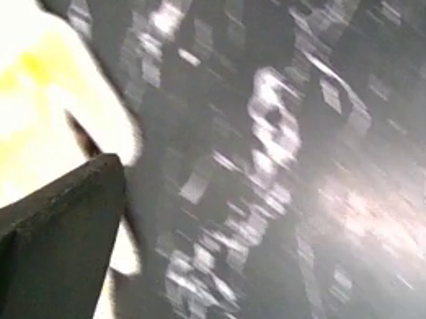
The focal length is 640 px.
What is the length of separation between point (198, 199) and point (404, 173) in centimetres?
12.8

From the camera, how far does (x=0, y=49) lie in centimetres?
45.2

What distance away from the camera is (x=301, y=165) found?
302mm

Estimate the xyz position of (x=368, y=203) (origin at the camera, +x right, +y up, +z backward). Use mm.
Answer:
(68, -20, -280)

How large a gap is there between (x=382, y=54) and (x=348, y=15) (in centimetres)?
2.3

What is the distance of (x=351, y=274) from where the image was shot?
29.4 centimetres

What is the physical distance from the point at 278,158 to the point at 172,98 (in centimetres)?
7.8

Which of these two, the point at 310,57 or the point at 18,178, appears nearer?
the point at 310,57

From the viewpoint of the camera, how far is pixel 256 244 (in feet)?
1.090

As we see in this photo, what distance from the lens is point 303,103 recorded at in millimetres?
293

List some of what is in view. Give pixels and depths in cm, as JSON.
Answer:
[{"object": "yellow glove", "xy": [25, 111], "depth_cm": 42.0}]

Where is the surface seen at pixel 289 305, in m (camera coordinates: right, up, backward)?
(0.039, -0.072, -0.325)

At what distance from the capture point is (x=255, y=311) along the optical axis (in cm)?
34.3

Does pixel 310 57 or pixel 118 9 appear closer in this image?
pixel 310 57

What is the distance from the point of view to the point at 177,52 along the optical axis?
0.345m

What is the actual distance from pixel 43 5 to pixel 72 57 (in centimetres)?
5.2

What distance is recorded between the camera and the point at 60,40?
16.05 inches

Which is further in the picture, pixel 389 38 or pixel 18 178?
pixel 18 178
